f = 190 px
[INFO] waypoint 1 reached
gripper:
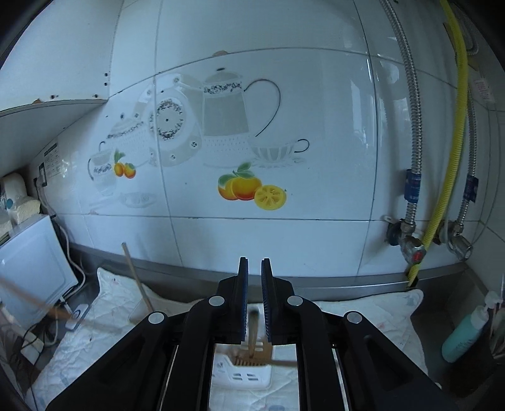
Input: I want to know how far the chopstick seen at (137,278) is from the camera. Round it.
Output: The estimated depth of the chopstick seen at (137,278) from the camera is 24 centimeters.
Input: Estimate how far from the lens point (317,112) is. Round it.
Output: The distance from the camera to point (317,112) is 22 centimeters.
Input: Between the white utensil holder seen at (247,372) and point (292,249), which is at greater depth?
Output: Between the white utensil holder seen at (247,372) and point (292,249), the greater distance from the camera belongs to point (292,249).
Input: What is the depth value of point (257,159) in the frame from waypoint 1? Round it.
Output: Point (257,159) in the frame from waypoint 1 appears at a camera distance of 26 centimeters.
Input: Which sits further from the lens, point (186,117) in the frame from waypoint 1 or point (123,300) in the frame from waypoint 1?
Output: Comparing point (123,300) in the frame from waypoint 1 with point (186,117) in the frame from waypoint 1, the object at greater depth is point (123,300) in the frame from waypoint 1.
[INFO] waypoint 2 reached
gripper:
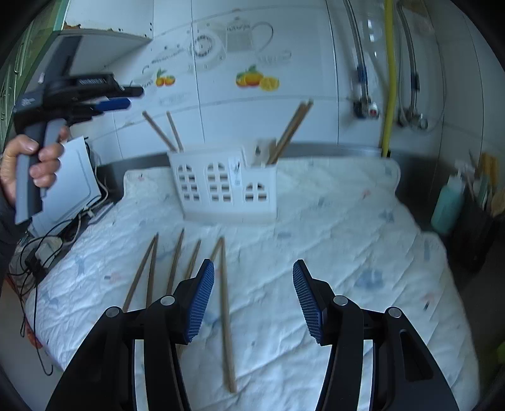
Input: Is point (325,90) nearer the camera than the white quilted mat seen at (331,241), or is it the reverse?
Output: Of point (325,90) and the white quilted mat seen at (331,241), nearest the camera position is the white quilted mat seen at (331,241).
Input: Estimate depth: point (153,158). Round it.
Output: From the viewpoint of this photo, point (153,158) is 50 centimeters away.
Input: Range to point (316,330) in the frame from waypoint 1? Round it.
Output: The depth of point (316,330) in the frame from waypoint 1 is 6 centimeters.
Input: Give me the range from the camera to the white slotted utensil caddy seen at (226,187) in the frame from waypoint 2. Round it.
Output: Along the camera's viewing axis, the white slotted utensil caddy seen at (226,187) in the frame from waypoint 2 is 33 centimeters out.
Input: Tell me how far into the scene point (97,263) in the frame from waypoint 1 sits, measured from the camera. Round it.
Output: Seen from the camera, point (97,263) in the frame from waypoint 1 lies at a depth of 42 centimeters.
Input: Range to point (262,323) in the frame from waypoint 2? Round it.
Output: The distance between the lens and point (262,323) in the frame from waypoint 2 is 19 centimeters.
